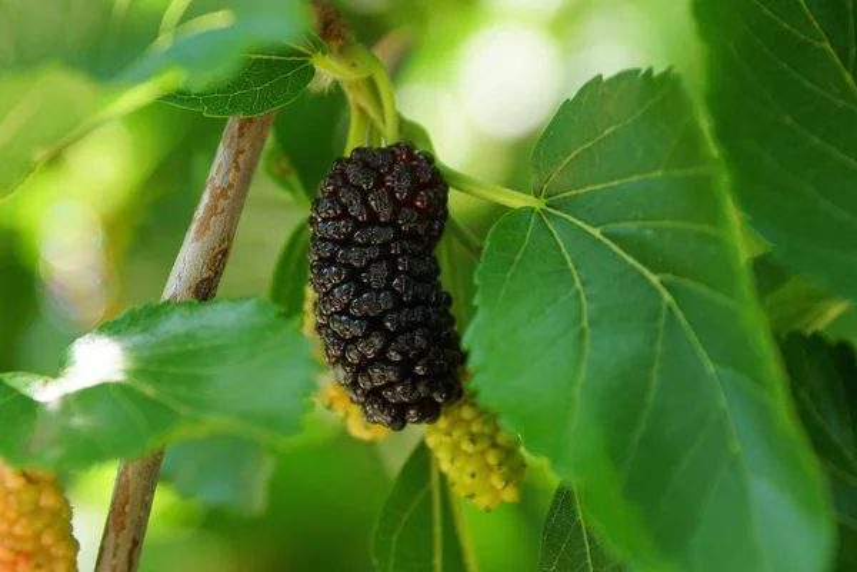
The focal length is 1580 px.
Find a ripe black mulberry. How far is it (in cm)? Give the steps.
Position in the image: (384, 283)
Opposite edges: (370, 149), (402, 426)
Apparent size = sqrt((402 - 370)^2 + (426 - 149)^2) = 279 px
Actual size ≈ 2.5 cm
Distance from the camera = focal length * actual size / apparent size = 1580 * 2.5 / 279 = 14.2 cm
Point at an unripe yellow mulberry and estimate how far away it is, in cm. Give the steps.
Position in the image: (476, 455)
Opposite edges: (444, 408), (509, 501)
Apparent size = sqrt((509 - 444)^2 + (501 - 408)^2) = 113 px
Actual size ≈ 1.1 cm
Distance from the camera = focal length * actual size / apparent size = 1580 * 1.1 / 113 = 15.4 cm
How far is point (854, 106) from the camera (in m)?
0.132
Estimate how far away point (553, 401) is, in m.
0.123
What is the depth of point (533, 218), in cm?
13.9
